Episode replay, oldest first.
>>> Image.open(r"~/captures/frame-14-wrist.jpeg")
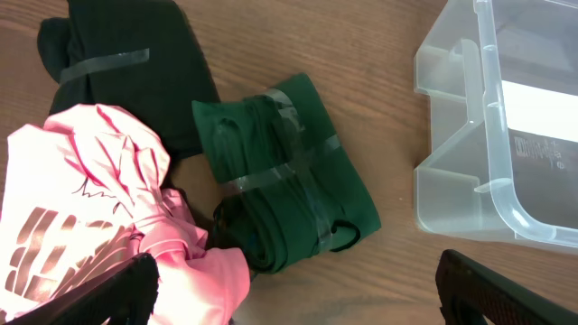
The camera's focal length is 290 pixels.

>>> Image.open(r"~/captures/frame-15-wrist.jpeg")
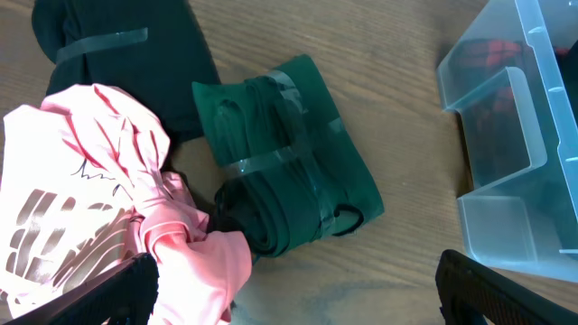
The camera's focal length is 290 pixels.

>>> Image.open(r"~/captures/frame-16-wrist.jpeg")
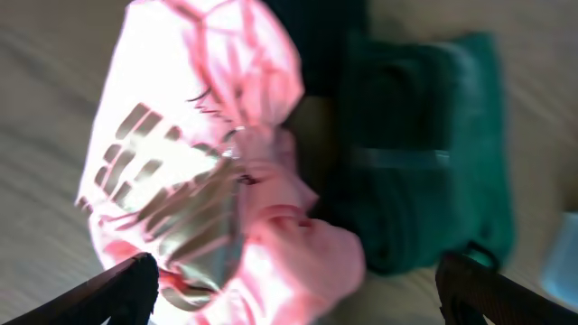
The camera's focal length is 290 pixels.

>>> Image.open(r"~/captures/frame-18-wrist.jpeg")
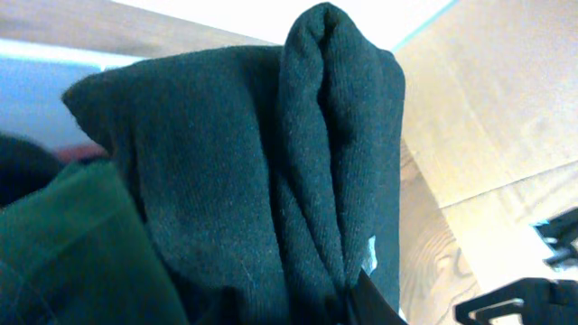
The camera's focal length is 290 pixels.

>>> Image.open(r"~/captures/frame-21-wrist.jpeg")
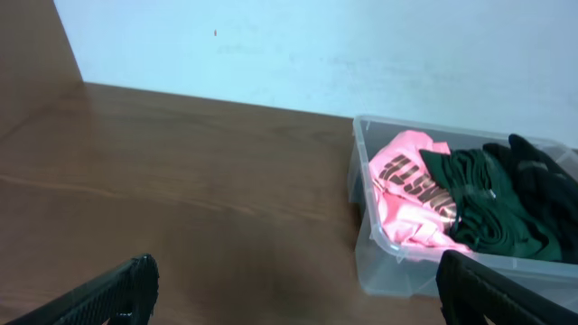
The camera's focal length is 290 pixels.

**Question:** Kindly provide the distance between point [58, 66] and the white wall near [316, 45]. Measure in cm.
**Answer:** Best guess: 59.6 cm.

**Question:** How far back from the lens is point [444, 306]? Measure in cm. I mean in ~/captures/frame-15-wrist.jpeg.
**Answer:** Around 9.1 cm.

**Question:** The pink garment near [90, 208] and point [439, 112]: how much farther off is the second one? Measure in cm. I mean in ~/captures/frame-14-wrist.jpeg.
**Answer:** My estimate is 9.7 cm.

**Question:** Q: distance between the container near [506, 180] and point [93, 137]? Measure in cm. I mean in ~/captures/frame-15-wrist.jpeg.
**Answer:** Just about 33.3 cm.

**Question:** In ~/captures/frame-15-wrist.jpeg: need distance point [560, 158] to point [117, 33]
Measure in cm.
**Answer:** About 35.6 cm.

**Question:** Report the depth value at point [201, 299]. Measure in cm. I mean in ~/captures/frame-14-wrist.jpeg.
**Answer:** Estimated at 20.1 cm.

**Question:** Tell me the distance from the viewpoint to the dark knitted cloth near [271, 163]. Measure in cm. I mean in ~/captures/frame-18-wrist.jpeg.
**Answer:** Looks like 7.8 cm.

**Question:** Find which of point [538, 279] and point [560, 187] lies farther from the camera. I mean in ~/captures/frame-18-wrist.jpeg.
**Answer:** I think point [560, 187].

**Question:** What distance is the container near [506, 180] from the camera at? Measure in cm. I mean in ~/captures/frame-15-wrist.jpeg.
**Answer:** Around 24.0 cm.

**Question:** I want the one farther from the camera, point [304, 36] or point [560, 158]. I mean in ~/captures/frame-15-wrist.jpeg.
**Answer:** Farther: point [304, 36]

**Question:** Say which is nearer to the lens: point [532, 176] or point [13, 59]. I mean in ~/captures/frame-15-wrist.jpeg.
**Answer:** It looks like point [532, 176] is nearer.

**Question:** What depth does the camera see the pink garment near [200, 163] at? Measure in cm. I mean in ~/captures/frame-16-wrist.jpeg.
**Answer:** Roughly 18.5 cm from the viewpoint.

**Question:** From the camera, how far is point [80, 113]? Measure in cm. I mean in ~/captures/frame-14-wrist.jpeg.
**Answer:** It's roughly 23.7 cm from the lens.

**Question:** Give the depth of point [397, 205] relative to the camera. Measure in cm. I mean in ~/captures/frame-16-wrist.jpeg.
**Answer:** I'd say 18.4 cm.

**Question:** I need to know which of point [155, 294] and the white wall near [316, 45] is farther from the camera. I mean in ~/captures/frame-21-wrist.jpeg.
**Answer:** The white wall near [316, 45] lies farther out.

